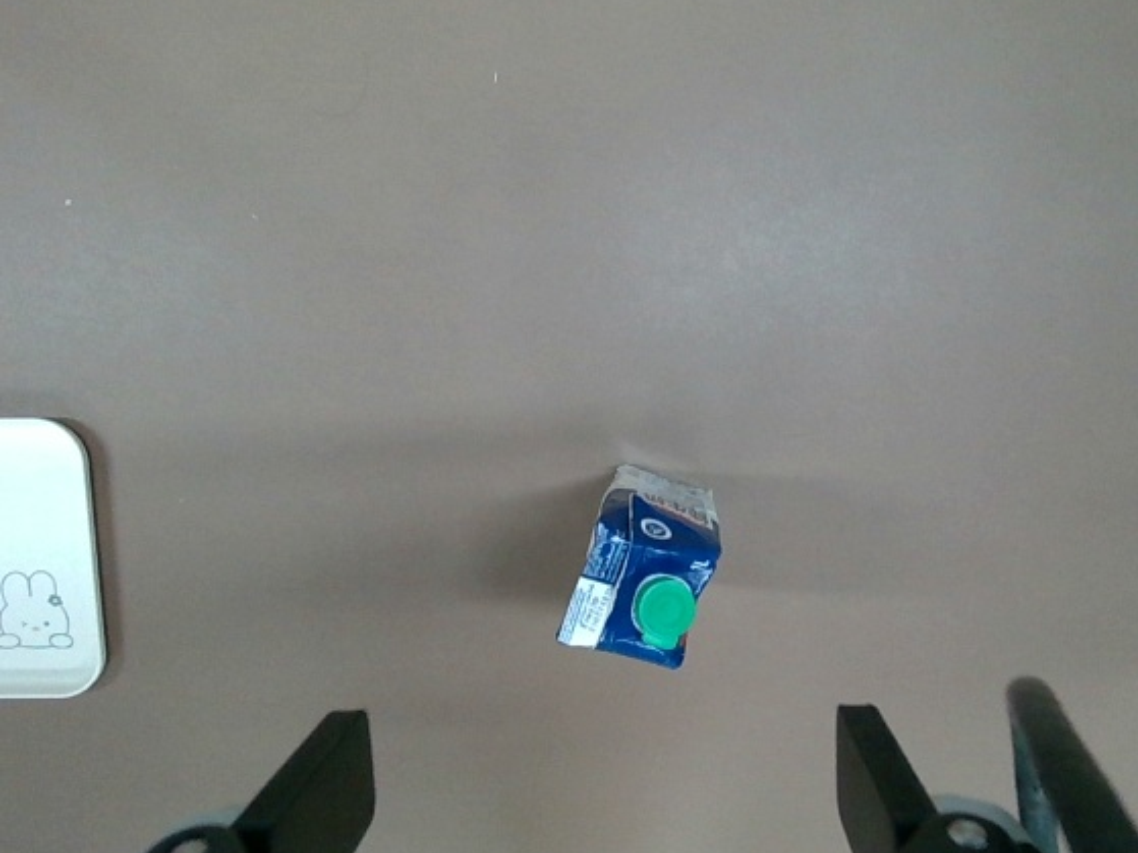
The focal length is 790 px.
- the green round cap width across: 3.1 cm.
